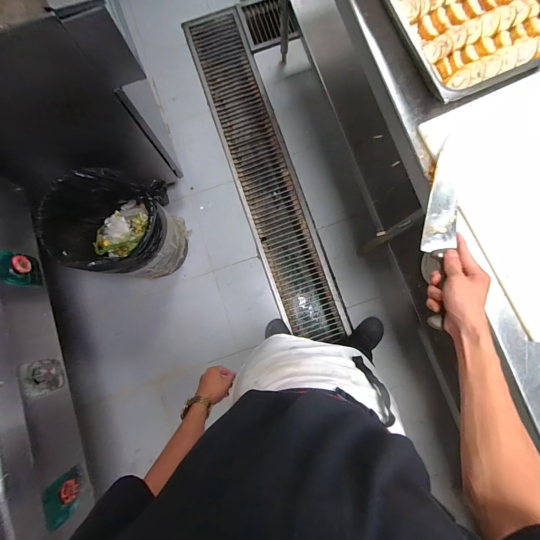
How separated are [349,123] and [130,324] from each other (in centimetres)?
139.1

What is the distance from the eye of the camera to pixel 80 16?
667mm

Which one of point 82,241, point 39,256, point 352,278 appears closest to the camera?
point 39,256

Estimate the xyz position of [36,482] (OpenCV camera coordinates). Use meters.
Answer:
(-0.564, 0.512, 0.713)

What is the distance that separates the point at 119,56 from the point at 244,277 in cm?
96.1

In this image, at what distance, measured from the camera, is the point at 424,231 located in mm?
532

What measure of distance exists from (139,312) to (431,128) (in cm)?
145.9

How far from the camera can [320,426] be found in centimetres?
28.8

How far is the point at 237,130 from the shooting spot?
1.786 metres

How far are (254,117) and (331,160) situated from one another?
575mm

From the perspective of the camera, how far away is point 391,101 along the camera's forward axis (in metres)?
0.642

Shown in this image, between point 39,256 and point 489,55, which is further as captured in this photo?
point 39,256

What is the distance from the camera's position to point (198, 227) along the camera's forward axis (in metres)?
1.522

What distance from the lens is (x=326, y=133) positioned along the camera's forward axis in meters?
1.471

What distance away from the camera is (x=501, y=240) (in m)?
0.554

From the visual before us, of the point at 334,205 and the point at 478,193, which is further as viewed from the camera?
the point at 334,205

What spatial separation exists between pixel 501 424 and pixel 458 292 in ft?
0.585

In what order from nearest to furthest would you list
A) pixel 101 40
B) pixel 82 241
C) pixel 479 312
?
pixel 479 312
pixel 101 40
pixel 82 241

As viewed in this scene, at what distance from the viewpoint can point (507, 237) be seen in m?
0.555

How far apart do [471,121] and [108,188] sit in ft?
4.022

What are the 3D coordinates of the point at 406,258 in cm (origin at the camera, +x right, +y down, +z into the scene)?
(51.9, -4.5, 110.3)

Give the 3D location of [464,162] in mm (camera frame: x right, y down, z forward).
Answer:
(376, -207, 562)

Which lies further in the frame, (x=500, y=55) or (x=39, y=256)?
(x=39, y=256)
